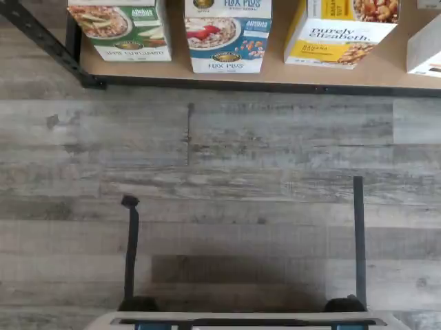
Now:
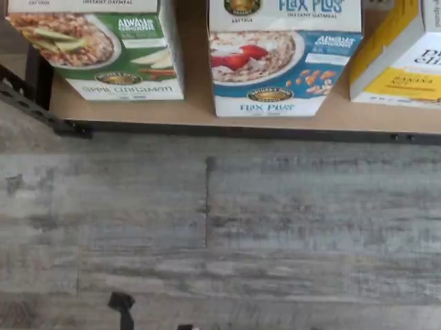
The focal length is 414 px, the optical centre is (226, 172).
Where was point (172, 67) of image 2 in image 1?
[163, 38]
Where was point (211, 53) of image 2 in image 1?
[186, 30]
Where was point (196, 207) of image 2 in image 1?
[180, 138]
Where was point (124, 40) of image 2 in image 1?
[134, 21]
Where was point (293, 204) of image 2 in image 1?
[248, 136]
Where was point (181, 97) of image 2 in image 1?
[169, 59]
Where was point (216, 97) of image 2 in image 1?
[192, 58]
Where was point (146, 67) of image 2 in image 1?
[147, 38]
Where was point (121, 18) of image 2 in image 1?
[134, 9]
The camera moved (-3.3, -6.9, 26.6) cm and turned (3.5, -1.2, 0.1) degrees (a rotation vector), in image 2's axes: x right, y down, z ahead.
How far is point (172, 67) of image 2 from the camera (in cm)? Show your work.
Same point in image 1: (163, 38)
Lens distortion: small
With the camera's turn undone = (163, 38) rotated by (-3.5, 1.2, -0.1) degrees = (173, 66)
Shift in x = 173 - 172 = 1 px, too small to triangulate
Estimated depth ≈ 43.2 cm
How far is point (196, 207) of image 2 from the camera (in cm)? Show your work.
Same point in image 1: (180, 138)
Lens distortion: small
With the camera's turn undone = (180, 138) rotated by (-3.5, 1.2, -0.1) degrees = (189, 163)
Shift in y = 163 - 207 = -44 px
Pixels from centre = 163 - 172 = -9 px
Depth = (focal length · move down - pixels from centre · move ahead) / shift = (414 · (-6.9) - (-9) · 26.6) / (-44) = (-2856.6 - (-239.4)) / (-44) = -2617.2 / (-44) = 59.5 cm
